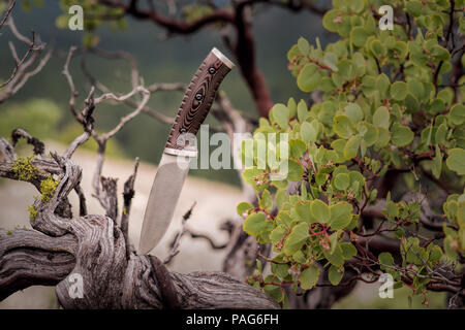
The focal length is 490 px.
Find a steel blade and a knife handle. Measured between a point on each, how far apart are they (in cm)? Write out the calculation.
Steel blade: at (162, 200), depth ≈ 53.9 cm
Knife handle: at (198, 99), depth ≈ 53.7 cm
Difference across the image ≈ 11.8 cm
Depth difference = 53.9 - 53.7 = 0.2 cm
Total distance = √(difference across the image² + depth difference²) = √(11.8² + 0.2²) = 11.8 cm
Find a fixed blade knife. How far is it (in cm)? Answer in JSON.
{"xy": [180, 147], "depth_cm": 53.8}
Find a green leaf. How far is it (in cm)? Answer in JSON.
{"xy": [296, 238], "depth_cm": 47.2}
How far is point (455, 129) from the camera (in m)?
0.541
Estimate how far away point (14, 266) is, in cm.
48.5
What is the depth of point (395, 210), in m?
0.517
